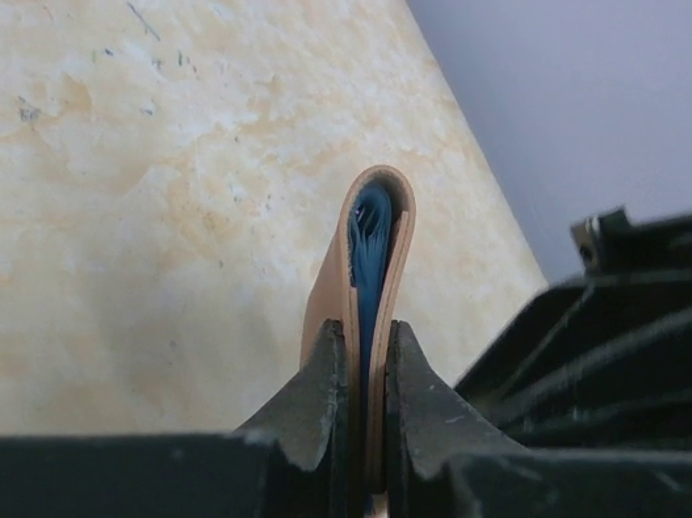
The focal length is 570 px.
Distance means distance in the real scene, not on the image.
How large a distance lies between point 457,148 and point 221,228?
0.32 m

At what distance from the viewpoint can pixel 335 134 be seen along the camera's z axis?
399mm

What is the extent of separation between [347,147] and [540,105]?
0.32m

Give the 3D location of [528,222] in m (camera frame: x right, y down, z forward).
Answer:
(0.203, -0.041, 0.623)

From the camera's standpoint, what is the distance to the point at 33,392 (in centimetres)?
19.4

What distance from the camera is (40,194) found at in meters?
0.23

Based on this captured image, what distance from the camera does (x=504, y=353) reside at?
6.94 inches

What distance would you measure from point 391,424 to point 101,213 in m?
0.20

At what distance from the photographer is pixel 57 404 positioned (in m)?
0.20

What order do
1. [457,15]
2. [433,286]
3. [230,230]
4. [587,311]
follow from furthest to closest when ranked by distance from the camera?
[457,15]
[433,286]
[230,230]
[587,311]

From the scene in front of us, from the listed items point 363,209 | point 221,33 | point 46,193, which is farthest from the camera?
point 221,33

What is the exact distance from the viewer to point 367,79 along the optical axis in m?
0.47

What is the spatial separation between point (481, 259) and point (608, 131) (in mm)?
229

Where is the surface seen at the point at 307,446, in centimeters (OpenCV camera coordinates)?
(-0.5, 2.4, 7.2)

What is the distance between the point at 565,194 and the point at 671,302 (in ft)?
1.67

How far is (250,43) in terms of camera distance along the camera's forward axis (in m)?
0.37

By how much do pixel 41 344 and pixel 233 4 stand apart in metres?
0.27

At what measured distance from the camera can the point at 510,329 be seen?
0.602ft

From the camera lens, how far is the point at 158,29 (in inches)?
12.41

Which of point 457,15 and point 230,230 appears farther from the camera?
point 457,15

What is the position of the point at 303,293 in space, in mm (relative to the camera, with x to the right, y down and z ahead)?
(-22, 18, 308)

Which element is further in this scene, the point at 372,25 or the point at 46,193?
the point at 372,25

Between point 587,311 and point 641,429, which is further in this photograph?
point 587,311
